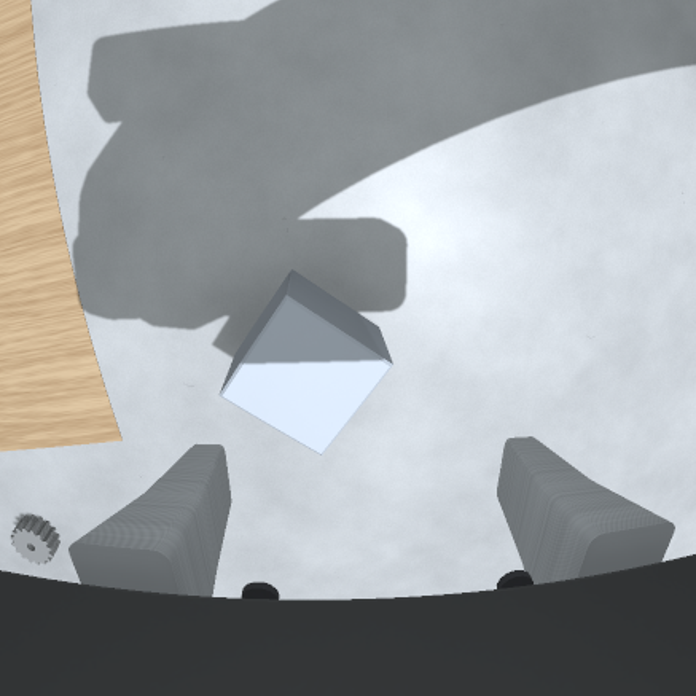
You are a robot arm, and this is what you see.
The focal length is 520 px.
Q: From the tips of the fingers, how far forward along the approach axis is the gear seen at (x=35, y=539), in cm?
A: 10.5 cm along the approach axis.
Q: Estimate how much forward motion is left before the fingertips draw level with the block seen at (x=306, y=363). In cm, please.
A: 7.8 cm forward.
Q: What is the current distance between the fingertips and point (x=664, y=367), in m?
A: My estimate: 0.219 m.
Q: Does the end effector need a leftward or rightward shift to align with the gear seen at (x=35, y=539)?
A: Left!
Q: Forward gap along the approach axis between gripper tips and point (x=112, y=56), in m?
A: Around 0.123 m forward.
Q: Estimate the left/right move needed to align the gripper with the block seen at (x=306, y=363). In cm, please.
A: 1.6 cm to the left.
